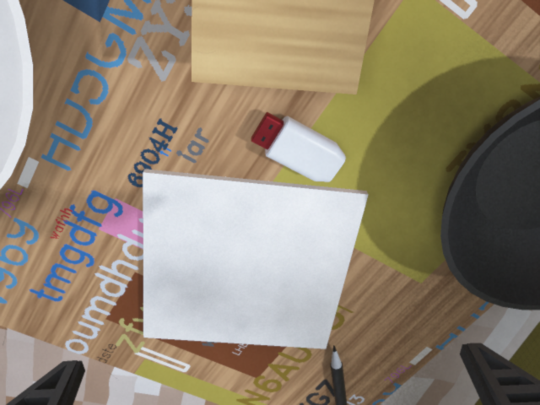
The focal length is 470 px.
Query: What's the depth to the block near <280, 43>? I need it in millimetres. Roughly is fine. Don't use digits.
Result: One hundred forty-nine millimetres
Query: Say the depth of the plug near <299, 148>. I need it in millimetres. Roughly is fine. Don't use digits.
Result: One hundred ninety-nine millimetres
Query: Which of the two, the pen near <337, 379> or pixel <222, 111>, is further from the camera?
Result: The pen near <337, 379>
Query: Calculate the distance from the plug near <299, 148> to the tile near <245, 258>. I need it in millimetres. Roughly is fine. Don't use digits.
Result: Sixty-eight millimetres
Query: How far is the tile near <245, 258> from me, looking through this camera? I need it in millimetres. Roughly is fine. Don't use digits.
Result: Two hundred thirty-seven millimetres
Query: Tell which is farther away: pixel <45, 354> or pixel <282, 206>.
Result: Pixel <45, 354>
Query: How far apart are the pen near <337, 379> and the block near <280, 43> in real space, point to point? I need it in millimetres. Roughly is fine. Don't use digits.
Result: Two hundred seven millimetres
